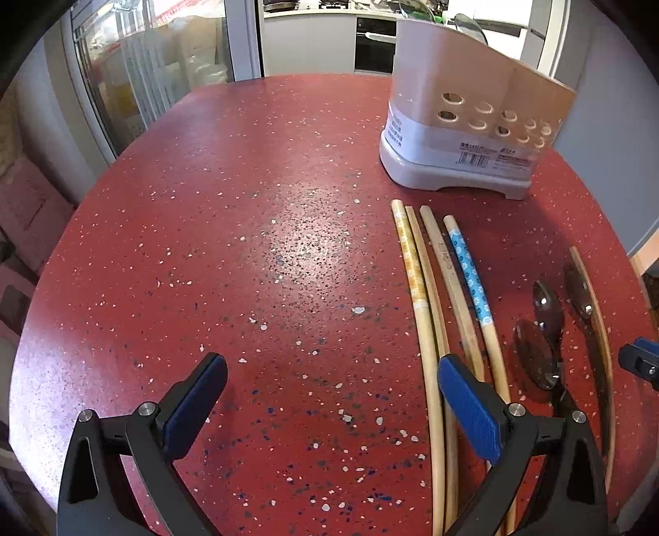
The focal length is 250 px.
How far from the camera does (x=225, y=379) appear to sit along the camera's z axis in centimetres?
10.5

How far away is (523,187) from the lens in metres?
0.180

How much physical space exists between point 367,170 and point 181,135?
26.5 centimetres

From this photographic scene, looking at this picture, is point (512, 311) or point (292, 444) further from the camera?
point (512, 311)

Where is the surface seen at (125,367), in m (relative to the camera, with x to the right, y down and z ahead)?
(-0.129, 0.053, 0.113)

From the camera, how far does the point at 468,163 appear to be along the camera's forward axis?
0.544ft

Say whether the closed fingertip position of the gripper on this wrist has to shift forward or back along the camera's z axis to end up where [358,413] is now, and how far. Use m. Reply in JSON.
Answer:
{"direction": "back", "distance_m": 0.021}

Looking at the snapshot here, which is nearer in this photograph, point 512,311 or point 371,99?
point 512,311

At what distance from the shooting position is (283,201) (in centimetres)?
17.9

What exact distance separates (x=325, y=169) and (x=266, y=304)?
0.128 metres

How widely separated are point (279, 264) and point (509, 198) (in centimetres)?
22.1

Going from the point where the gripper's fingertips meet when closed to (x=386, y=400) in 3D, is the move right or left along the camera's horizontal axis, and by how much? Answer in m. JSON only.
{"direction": "right", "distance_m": 0.027}

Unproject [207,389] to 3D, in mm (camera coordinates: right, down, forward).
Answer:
(-50, 43, 87)

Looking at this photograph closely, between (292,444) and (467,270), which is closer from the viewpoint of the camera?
(292,444)

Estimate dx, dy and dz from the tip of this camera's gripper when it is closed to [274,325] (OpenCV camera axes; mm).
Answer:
(-31, -12, 1)

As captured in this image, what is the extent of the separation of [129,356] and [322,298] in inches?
5.12

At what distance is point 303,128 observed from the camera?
243 mm

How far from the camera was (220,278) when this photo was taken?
0.478 feet

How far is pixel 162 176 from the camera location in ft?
0.682

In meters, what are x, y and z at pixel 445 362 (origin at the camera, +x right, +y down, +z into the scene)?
(0.051, 0.036, 0.103)

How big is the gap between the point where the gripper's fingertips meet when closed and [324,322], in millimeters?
14

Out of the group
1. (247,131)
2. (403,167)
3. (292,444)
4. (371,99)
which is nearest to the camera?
(292,444)

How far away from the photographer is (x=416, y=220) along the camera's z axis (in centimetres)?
17.0

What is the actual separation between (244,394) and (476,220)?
20.0 cm

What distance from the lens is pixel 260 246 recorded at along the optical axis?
158 mm

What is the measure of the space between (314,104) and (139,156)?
255 mm

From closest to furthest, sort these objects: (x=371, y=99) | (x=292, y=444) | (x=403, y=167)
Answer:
(x=292, y=444)
(x=403, y=167)
(x=371, y=99)
